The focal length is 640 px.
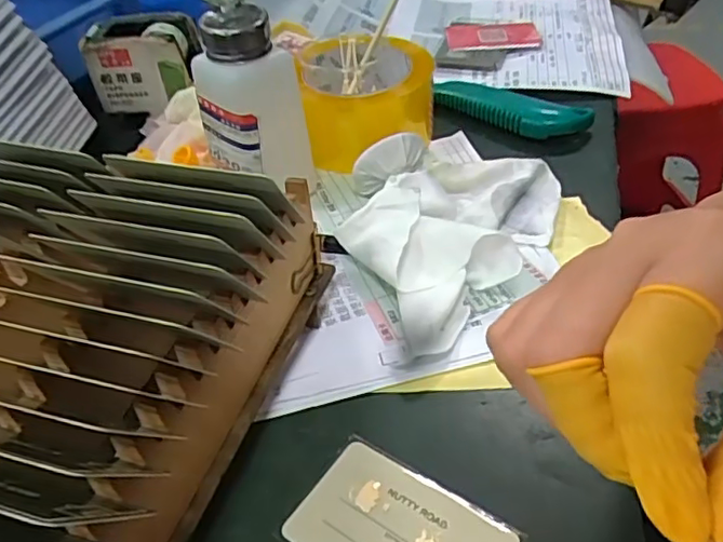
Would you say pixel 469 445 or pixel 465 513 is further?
pixel 469 445

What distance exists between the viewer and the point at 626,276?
0.170 metres

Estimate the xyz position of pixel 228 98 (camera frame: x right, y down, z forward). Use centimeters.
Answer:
(-8.1, -10.5, 38.9)

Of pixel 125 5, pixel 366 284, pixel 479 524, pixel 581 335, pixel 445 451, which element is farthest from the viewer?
pixel 125 5

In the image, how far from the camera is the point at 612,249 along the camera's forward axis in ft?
0.585

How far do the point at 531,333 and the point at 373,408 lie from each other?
0.146 meters

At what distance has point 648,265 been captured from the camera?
17.0 centimetres

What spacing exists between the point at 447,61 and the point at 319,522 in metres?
0.420

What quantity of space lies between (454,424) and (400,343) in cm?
5.5

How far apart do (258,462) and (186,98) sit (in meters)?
0.300

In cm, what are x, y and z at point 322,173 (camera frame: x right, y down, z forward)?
(-2.8, -7.0, 45.4)

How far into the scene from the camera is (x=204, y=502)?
259 mm

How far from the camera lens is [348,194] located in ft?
1.444

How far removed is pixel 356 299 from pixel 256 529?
0.140 meters

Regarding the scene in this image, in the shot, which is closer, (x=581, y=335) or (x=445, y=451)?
(x=581, y=335)

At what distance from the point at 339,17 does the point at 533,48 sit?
0.179 metres

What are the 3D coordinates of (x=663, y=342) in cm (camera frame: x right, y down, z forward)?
(7.1, 1.7, 15.0)

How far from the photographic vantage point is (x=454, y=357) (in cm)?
32.5

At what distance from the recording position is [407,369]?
12.65 inches

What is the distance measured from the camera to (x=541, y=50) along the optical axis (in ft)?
1.851

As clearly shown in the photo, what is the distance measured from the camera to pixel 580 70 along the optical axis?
0.534 meters

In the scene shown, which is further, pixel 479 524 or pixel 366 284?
pixel 366 284

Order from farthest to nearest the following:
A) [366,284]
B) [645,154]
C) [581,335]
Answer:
[645,154], [366,284], [581,335]
